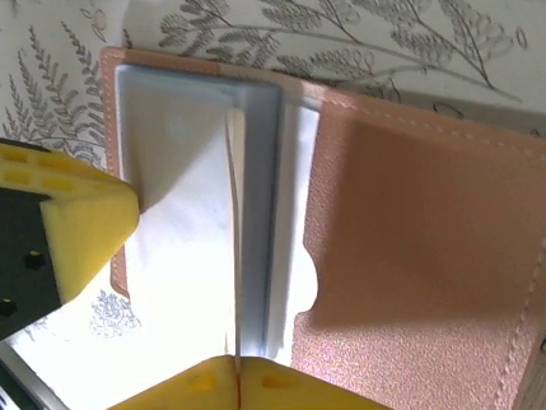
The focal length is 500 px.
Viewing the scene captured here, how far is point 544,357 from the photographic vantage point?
112 millimetres

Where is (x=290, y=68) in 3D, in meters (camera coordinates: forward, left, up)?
(0.135, -0.005, 0.037)

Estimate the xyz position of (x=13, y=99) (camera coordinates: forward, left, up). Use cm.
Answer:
(24.5, 13.4, 5.4)

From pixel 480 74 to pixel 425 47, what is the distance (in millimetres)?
13

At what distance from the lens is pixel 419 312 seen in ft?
0.386

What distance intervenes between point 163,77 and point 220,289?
0.068m

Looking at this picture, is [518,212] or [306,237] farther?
[306,237]

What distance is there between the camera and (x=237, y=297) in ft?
0.479

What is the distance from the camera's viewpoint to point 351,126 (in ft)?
0.385

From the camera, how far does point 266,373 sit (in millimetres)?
83

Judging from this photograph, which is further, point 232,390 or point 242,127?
point 242,127

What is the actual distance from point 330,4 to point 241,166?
0.047 metres

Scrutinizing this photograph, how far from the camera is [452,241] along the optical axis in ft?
0.357

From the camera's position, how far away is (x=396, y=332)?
12.3 centimetres

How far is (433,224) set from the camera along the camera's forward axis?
111 mm

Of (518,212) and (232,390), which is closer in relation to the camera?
(232,390)

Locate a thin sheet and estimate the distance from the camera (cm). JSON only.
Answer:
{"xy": [233, 243], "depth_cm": 14.4}
